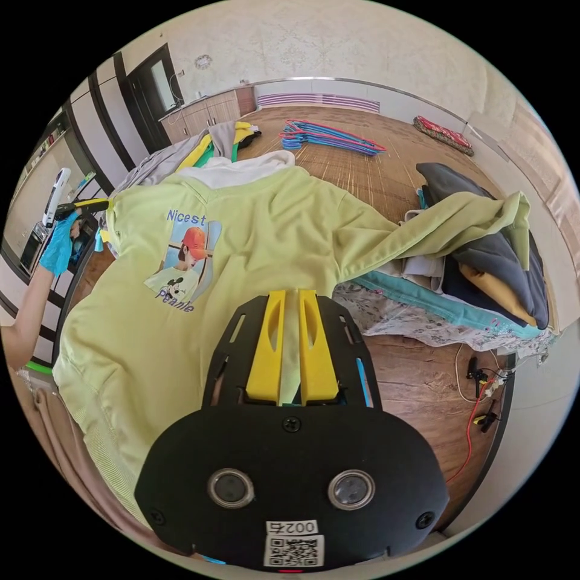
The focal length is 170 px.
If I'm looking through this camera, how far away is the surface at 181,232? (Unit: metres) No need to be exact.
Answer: 0.30 m
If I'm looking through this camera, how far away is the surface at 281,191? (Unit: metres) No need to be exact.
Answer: 0.31 m
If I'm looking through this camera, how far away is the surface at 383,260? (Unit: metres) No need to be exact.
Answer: 0.19 m
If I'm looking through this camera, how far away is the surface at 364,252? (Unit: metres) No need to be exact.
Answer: 0.21 m
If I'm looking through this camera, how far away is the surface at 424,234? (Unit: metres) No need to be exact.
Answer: 0.18 m
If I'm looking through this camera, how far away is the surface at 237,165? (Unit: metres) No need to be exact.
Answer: 0.33 m
